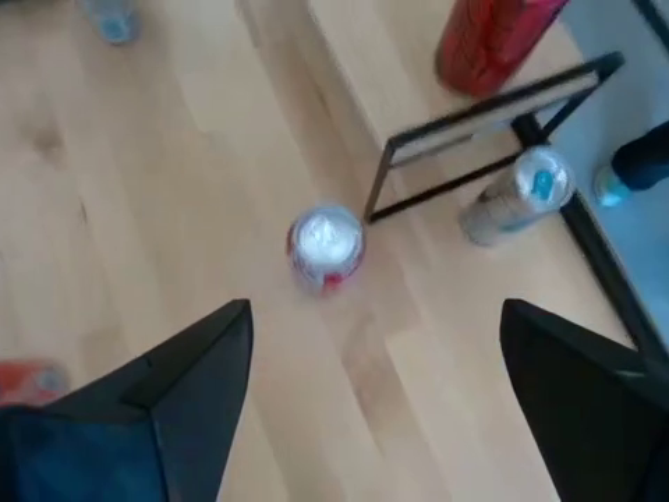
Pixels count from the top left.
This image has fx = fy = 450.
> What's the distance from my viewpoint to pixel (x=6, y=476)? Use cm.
Around 4 centimeters
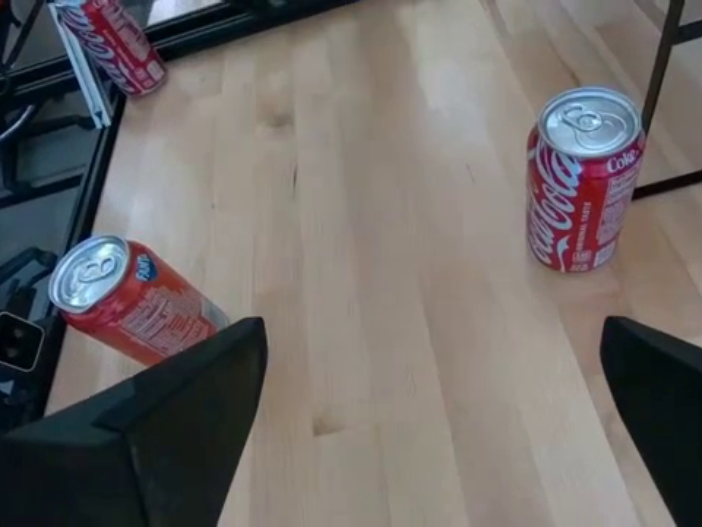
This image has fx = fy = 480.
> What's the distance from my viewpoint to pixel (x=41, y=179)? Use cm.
Around 61 centimeters
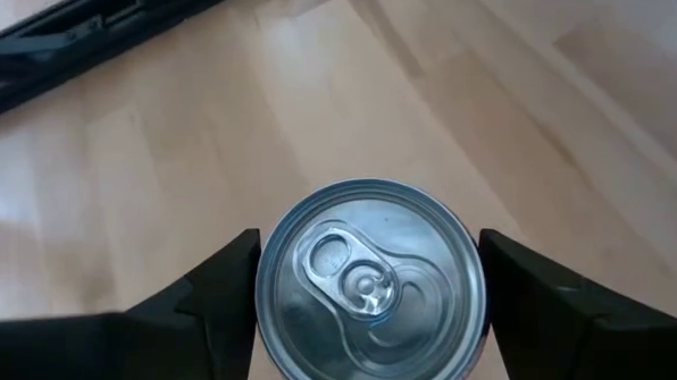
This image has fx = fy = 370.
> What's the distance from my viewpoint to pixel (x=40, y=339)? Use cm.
Around 4 centimeters
